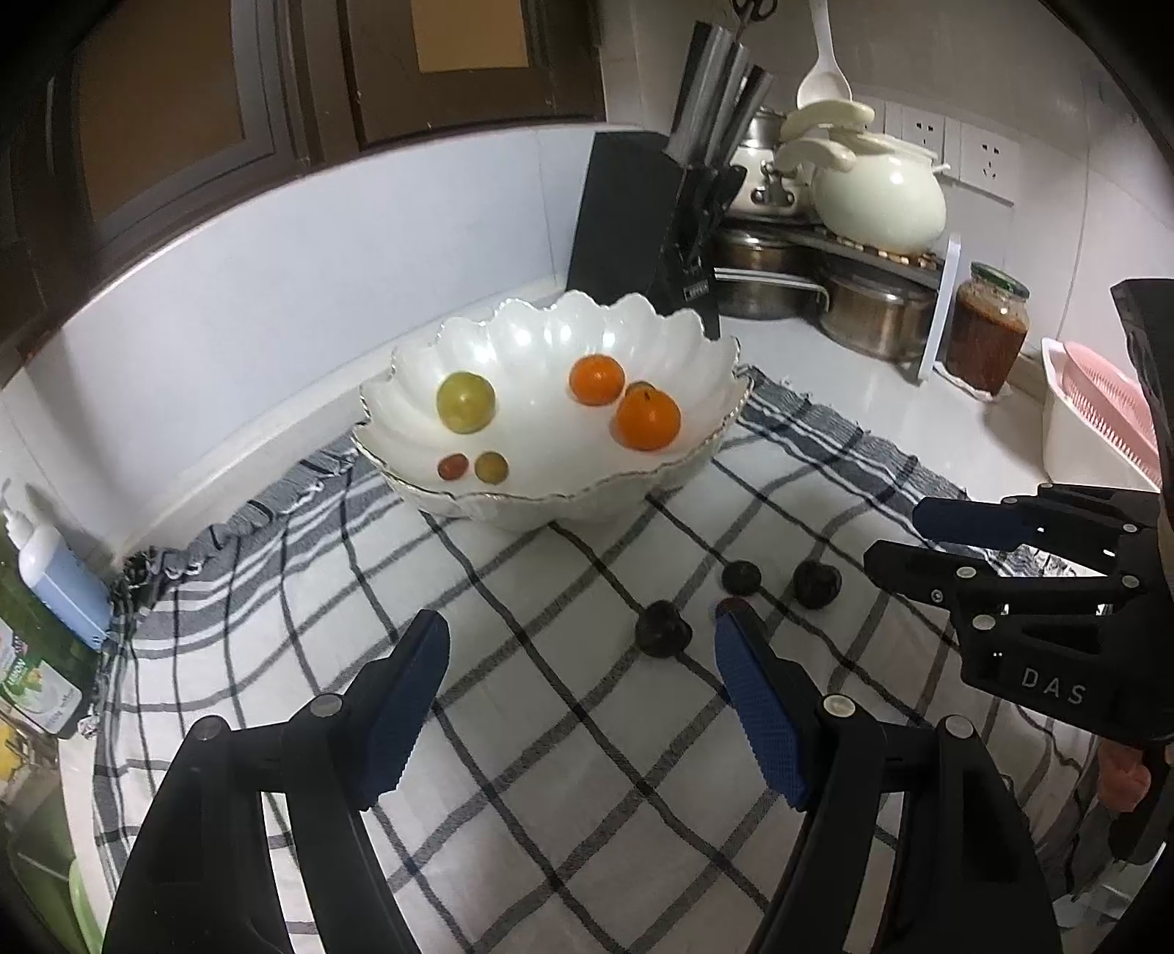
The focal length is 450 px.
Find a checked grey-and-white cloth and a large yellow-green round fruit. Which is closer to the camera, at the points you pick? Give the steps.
Checked grey-and-white cloth: pixel (580, 796), depth ≈ 17.1 cm
Large yellow-green round fruit: pixel (467, 402), depth ≈ 33.5 cm
Depths: 17.1 < 33.5
Closer to the camera: checked grey-and-white cloth
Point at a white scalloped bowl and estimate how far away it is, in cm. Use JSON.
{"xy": [569, 472], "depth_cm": 31.6}
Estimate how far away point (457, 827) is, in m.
0.161
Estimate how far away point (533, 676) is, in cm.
21.7
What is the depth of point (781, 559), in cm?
25.4
